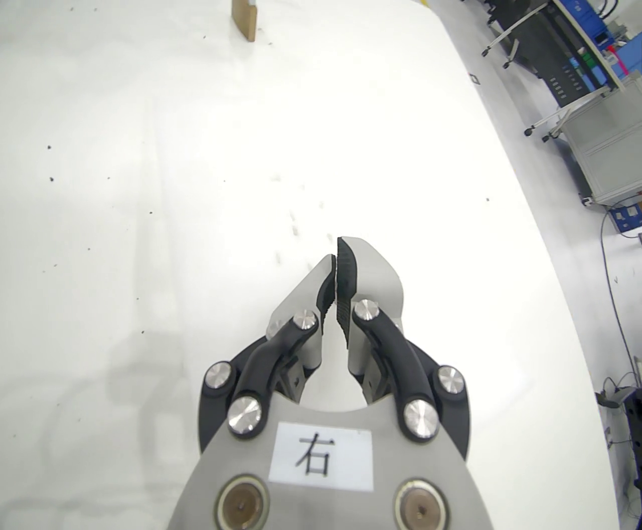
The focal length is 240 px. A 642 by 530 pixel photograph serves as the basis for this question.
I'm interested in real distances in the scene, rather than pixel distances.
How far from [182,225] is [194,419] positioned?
0.127 m

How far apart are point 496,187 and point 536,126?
2.704 m

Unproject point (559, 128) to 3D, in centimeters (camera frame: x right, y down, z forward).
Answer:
(241.5, -125.7, 226.1)

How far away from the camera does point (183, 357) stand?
0.476 ft

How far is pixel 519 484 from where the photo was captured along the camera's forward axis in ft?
0.625

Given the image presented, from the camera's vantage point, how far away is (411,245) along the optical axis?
9.03 inches

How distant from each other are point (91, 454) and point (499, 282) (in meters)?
0.363

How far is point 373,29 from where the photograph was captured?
331 millimetres

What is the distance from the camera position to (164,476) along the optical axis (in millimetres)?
123

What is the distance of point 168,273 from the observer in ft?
0.517

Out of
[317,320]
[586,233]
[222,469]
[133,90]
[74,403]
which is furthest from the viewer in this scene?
[586,233]

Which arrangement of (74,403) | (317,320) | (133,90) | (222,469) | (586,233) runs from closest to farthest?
(222,469), (317,320), (74,403), (133,90), (586,233)

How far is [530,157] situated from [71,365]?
2.875 m

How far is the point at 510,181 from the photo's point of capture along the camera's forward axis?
1.076ft

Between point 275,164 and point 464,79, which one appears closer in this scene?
point 275,164

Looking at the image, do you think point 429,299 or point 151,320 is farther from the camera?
point 429,299

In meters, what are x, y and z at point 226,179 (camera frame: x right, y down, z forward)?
(-0.077, -0.058, 0.191)

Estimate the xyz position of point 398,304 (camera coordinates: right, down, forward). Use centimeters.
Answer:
(2.9, 2.0, 9.1)

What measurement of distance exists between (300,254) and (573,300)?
231.1cm

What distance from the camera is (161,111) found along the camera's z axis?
0.627 ft

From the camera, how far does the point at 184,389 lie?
14.0 centimetres

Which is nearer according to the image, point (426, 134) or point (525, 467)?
point (525, 467)

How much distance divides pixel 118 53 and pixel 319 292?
11.25 inches
